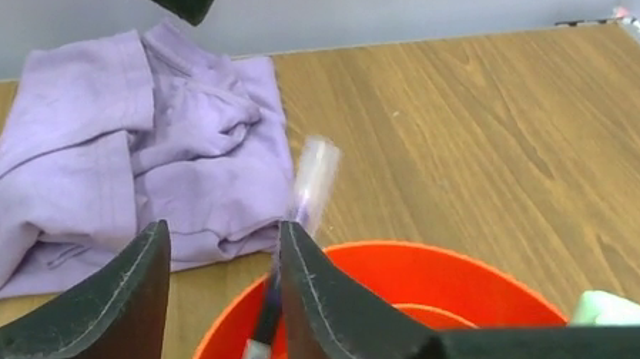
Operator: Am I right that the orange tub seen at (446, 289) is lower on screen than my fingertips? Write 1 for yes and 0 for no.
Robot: 1.
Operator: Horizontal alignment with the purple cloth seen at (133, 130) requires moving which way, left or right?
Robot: To center on the purple cloth, the arm must translate left.
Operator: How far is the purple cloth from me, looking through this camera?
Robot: The camera is separated from the purple cloth by 0.354 m.
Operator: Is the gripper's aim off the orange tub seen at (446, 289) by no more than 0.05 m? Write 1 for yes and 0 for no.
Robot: 0
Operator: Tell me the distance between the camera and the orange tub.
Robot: The distance between the lens and the orange tub is 0.230 m.
